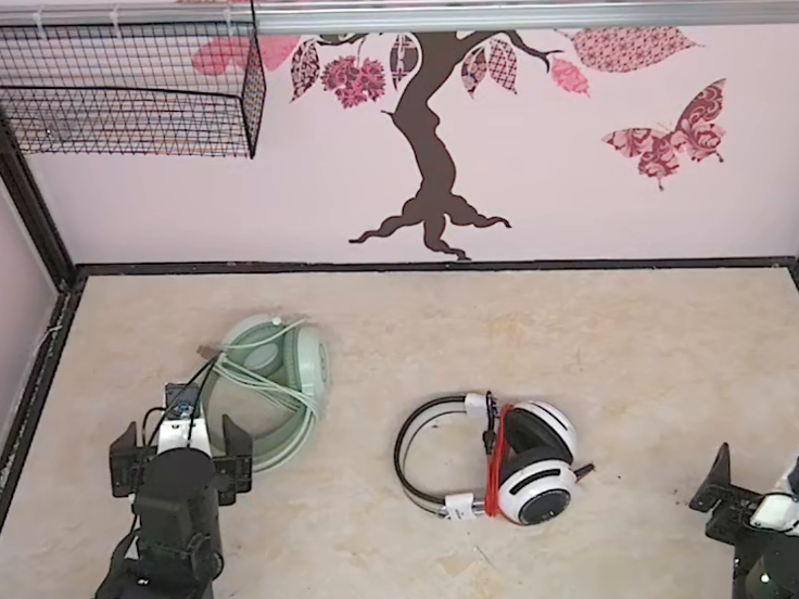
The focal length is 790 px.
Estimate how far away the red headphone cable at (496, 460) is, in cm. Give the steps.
Endpoints: (491, 514), (502, 407)
True span ≈ 12.9 cm
Span in pixels = √((502 - 491)² + (514 - 407)²) = 108 px
Depth = focal length · true span / span in pixels = 790 · 12.9 / 108 = 94.4 cm
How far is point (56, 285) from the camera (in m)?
1.245
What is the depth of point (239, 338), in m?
1.032
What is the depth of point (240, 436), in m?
0.799
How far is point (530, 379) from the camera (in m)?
1.103
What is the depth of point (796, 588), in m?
0.661
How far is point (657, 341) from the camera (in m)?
1.150
